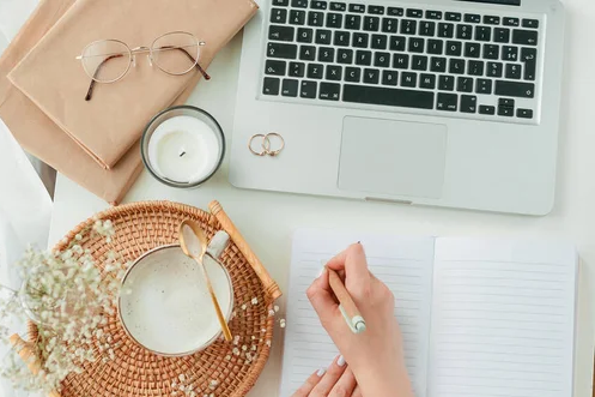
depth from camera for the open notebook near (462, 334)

It's about 111.7 cm away.

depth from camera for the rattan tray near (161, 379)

It's about 111.2 cm away.

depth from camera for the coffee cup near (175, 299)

It's about 108.7 cm away.

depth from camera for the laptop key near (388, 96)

It's about 115.7 cm away.

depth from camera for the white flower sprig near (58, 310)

It's about 107.8 cm away.

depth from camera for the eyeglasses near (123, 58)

It's about 115.2 cm away.

